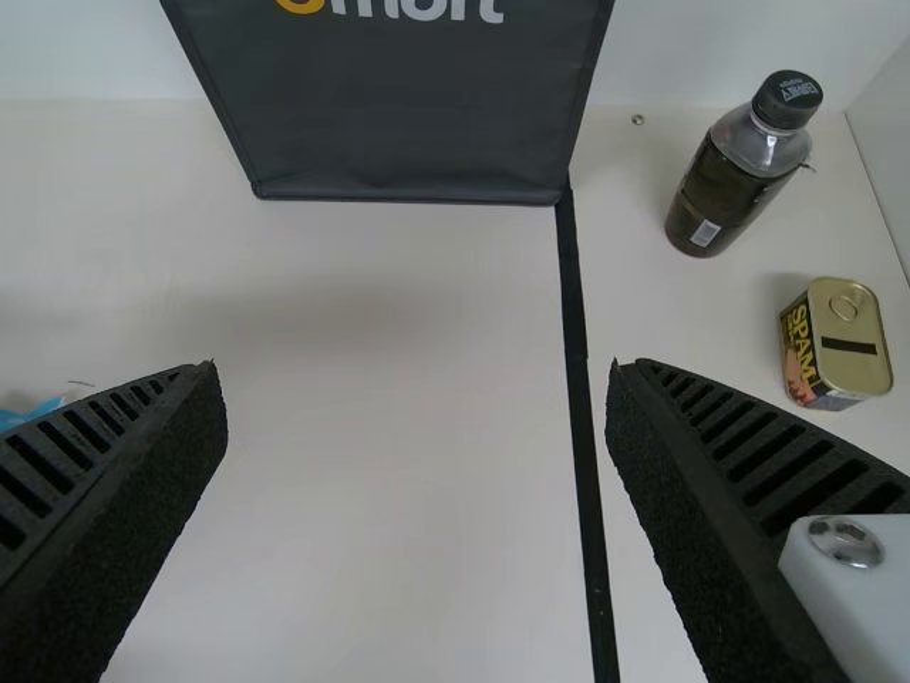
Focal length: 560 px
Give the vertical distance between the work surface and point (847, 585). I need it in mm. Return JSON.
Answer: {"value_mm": 373}
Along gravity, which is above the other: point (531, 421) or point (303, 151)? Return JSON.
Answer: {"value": "point (303, 151)"}
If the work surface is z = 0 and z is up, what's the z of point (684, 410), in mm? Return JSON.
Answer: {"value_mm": 342}
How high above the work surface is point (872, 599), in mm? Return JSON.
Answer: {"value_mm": 374}
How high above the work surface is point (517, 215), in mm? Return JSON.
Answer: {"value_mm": 0}
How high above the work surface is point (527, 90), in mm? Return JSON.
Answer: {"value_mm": 130}
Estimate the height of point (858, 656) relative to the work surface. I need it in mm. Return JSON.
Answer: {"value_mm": 373}
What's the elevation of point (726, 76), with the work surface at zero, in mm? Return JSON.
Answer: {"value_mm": 36}
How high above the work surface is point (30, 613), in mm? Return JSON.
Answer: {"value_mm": 364}
